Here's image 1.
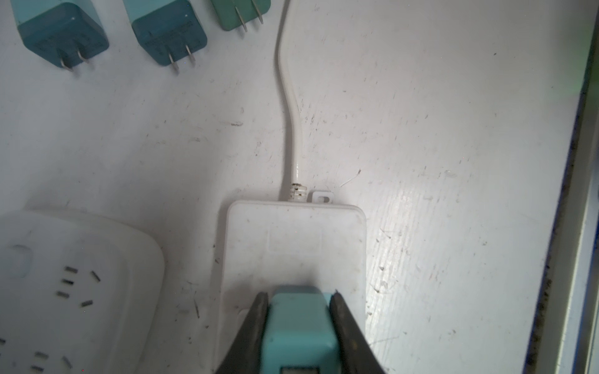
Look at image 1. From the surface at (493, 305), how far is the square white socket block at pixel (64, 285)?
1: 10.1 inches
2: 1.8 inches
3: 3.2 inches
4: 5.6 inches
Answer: 1
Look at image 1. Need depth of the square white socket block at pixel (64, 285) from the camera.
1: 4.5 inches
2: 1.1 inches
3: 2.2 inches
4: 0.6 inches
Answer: 1
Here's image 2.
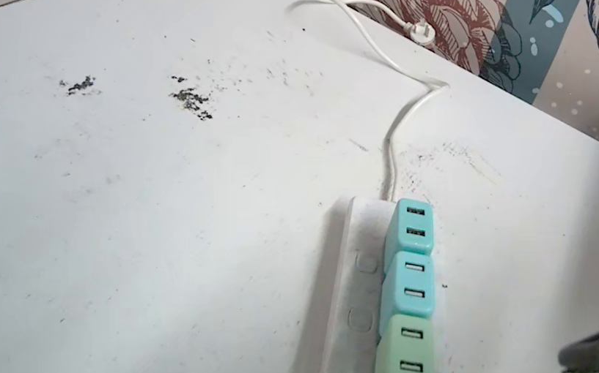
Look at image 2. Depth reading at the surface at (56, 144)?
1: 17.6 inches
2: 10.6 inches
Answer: 1
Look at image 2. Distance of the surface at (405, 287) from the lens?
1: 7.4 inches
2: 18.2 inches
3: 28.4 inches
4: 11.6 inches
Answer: 4
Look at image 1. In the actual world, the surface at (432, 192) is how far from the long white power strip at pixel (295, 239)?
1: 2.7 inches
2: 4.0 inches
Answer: 2
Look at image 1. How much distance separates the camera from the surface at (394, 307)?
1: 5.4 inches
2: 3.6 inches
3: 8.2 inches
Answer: 1
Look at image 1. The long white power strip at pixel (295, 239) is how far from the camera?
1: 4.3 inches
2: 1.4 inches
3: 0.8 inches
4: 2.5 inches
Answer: 1
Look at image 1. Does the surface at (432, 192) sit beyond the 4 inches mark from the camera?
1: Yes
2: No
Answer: 1
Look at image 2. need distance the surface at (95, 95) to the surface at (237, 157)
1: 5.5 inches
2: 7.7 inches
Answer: 1
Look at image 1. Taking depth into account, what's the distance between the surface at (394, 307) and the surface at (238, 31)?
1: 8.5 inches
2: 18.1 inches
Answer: 1
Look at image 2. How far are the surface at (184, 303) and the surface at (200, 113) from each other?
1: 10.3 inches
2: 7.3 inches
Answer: 2
